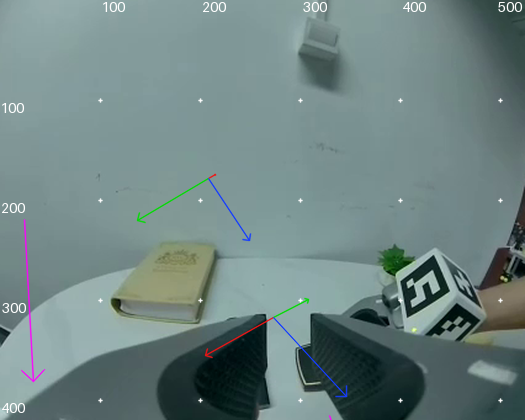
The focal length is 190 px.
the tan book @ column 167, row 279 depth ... 0.329 m
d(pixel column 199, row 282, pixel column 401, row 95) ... 0.724 m
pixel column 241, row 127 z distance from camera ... 0.425 m
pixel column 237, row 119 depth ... 0.420 m
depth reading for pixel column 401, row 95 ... 0.423 m
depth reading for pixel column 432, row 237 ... 0.581 m
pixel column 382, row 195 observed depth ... 0.507 m
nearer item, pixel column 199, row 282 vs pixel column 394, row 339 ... pixel column 394, row 339
